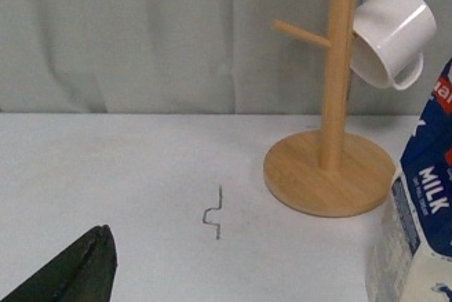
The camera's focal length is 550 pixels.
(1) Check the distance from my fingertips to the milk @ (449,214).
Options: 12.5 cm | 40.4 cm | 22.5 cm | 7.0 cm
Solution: 22.5 cm
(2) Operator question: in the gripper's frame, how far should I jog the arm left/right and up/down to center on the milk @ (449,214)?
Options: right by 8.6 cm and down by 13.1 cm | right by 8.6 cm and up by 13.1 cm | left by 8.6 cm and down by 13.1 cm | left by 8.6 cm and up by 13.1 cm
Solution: right by 8.6 cm and down by 13.1 cm
